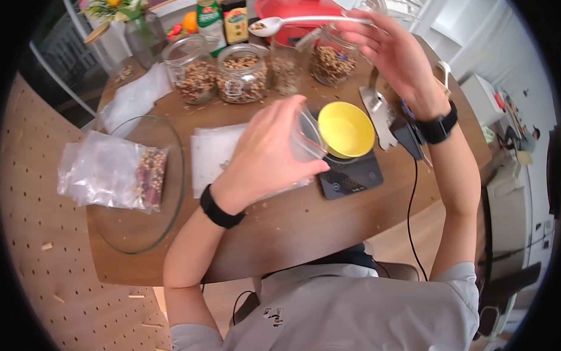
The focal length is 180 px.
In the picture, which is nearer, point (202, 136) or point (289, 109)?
point (289, 109)

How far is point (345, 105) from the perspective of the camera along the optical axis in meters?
0.337

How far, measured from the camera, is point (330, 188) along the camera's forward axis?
0.347 meters

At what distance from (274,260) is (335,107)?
0.325m

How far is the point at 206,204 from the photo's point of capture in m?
0.202

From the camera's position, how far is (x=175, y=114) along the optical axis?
0.384 metres

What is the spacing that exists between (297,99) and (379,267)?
611 millimetres

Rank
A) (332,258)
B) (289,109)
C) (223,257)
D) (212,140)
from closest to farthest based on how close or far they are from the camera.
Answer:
(289,109)
(223,257)
(212,140)
(332,258)

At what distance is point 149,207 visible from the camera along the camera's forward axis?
0.971ft

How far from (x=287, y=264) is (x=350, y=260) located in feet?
0.660

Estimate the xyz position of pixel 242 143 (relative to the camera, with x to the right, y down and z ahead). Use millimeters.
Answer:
(-47, -40, 222)

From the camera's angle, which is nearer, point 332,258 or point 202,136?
point 202,136

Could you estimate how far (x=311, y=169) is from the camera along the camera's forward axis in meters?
0.230

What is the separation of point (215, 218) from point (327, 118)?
0.896 ft

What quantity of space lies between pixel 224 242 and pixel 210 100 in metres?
0.324

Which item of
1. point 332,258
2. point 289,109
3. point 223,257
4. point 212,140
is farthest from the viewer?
point 332,258

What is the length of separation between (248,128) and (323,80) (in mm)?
301

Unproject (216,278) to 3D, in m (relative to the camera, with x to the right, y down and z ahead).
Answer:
(-0.129, 0.206, 0.314)

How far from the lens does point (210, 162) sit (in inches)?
13.87

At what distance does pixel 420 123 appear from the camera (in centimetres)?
18.7

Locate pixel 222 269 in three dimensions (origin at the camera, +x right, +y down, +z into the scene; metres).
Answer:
(-0.115, 0.188, 0.322)

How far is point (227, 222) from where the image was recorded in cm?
21.6
